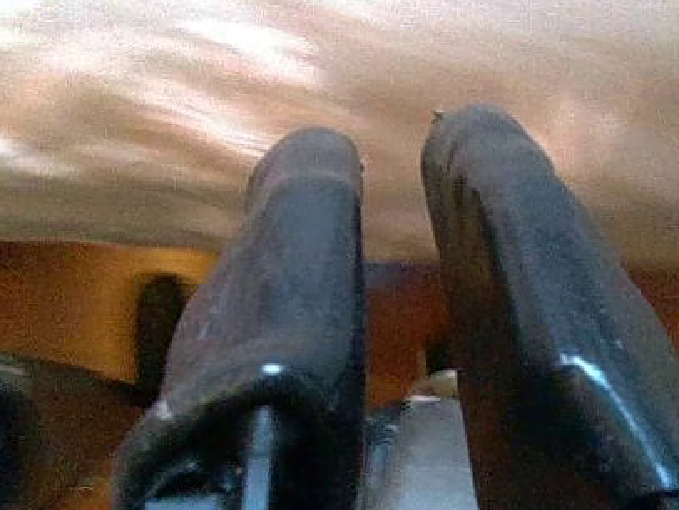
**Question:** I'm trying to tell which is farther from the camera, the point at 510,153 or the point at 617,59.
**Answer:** the point at 617,59

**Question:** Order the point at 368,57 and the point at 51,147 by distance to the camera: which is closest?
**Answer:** the point at 368,57

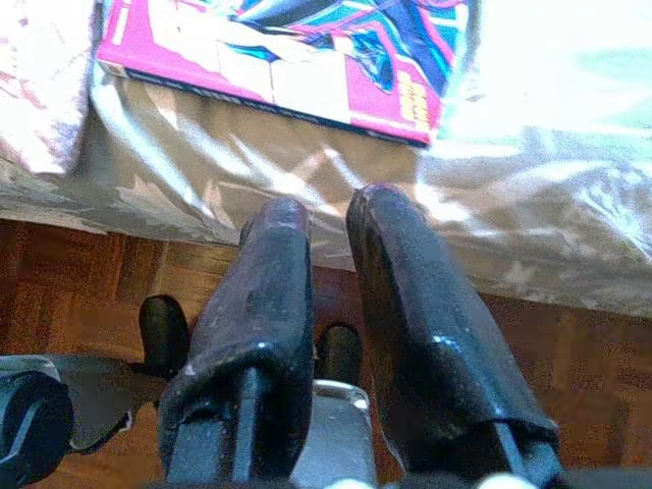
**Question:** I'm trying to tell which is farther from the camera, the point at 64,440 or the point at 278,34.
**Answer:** the point at 64,440

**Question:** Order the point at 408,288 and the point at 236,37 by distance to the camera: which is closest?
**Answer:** the point at 408,288

